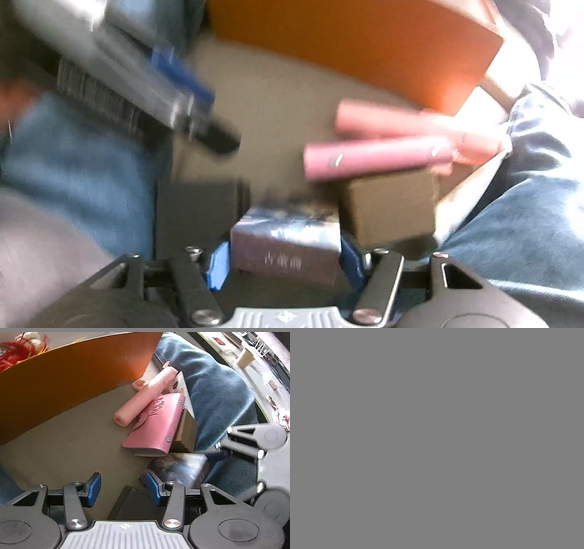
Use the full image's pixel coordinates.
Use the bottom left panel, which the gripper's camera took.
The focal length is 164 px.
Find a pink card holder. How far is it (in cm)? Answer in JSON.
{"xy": [158, 425], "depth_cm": 21.5}
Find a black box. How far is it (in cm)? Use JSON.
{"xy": [135, 504], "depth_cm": 19.2}
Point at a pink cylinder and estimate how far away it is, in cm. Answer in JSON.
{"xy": [143, 396], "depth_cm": 26.7}
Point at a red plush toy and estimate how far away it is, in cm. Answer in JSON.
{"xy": [6, 355], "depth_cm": 17.4}
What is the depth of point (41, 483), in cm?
20.0
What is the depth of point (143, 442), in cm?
21.6
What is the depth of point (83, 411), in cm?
25.8
